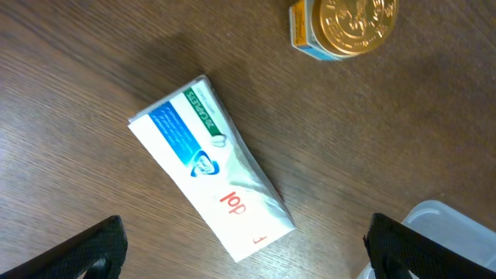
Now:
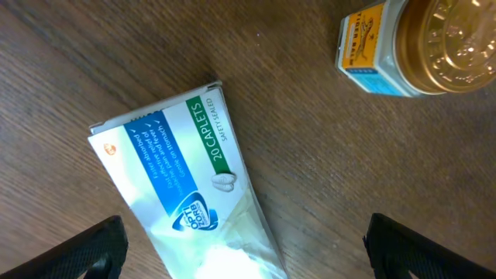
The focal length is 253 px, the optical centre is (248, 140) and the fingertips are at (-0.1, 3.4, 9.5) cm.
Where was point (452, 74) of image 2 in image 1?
[351, 42]
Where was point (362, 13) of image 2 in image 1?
[296, 5]
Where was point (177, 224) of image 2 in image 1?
[193, 173]
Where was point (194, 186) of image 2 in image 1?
[198, 146]
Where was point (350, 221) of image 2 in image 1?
[329, 162]
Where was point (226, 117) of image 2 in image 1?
[212, 97]
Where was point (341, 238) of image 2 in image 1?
[325, 176]
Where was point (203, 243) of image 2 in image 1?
[213, 184]
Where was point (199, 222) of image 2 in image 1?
[207, 170]
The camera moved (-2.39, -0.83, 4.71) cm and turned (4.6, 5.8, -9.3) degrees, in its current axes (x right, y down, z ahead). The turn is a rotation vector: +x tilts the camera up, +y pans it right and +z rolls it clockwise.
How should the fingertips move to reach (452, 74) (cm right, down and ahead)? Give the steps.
In image 1: (351, 42)
Lens distortion: small
With the camera's turn undone = (351, 42) rotated by (-4.6, -5.8, 9.3) degrees = (332, 82)
Parallax in x = 332 - 452 = -120 px
Pixels from centre = 332 - 248 = 84 px
Depth = (focal length * move right - pixels from centre * move ahead) / parallax = (253 * (-2.39) - 84 * 4.71) / (-120) = (-604.67 - 395.64) / (-120) = -1000.31 / (-120) = 8.3 cm
Right of the camera = (x - centre x) * depth / focal length = (452 - 248) * 8.3 / 253 = 6.7 cm
Down from the camera = (y - centre y) * depth / focal length = (74 - 140) * 8.3 / 253 = -2.2 cm
Offset = (right, down, depth) - fingertips = (6.7, -2.2, 8.3) - (-0.1, 3.4, 9.5) = (6.8, -5.6, -1.2) cm
Between the fingers? no
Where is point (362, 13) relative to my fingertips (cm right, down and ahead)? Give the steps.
In image 1: (296, 5)
Lens distortion: small
With the camera's turn undone = (296, 5) rotated by (-4.6, -5.8, 9.3) degrees = (287, 39)
Parallax in x = 287 - 362 = -75 px
Pixels from centre = 287 - 248 = 39 px
Depth = (focal length * move right - pixels from centre * move ahead) / parallax = (253 * (-2.39) - 39 * 4.71) / (-75) = (-604.67 - 183.69) / (-75) = -788.36 / (-75) = 10.5 cm
Right of the camera = (x - centre x) * depth / focal length = (362 - 248) * 10.5 / 253 = 4.7 cm
Down from the camera = (y - centre y) * depth / focal length = (13 - 140) * 10.5 / 253 = -5.3 cm
Offset = (right, down, depth) - fingertips = (4.7, -5.3, 10.5) - (-0.1, 3.4, 9.5) = (4.8, -8.7, 1.0) cm
Between the fingers? no
